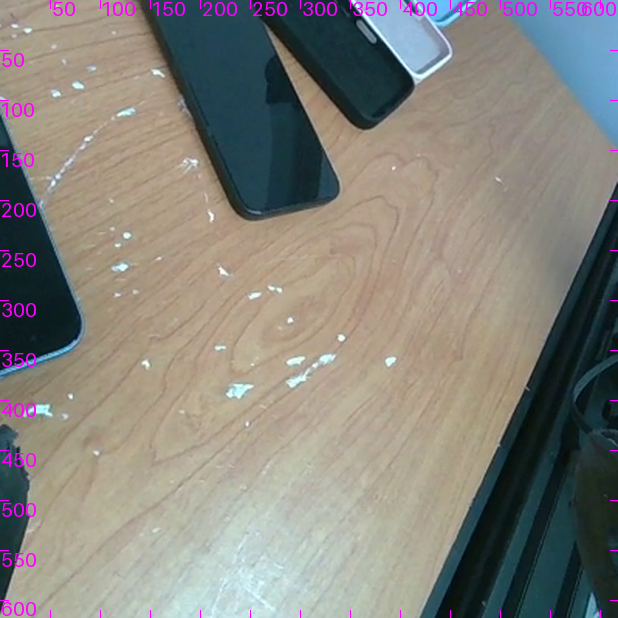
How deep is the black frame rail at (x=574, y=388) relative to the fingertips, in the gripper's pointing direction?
9 in
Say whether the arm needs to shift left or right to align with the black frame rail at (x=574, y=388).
Right
